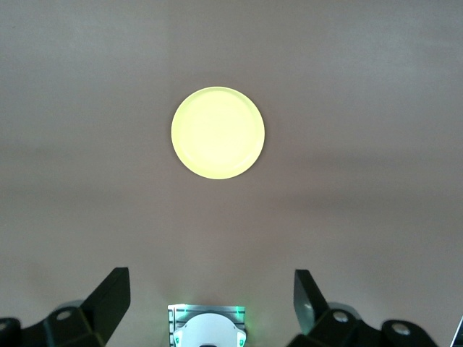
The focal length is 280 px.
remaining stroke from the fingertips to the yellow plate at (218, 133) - 41.6 centimeters
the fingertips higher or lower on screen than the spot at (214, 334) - higher
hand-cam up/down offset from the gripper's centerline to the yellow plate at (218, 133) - 9.6 centimeters up
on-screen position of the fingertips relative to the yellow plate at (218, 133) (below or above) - below
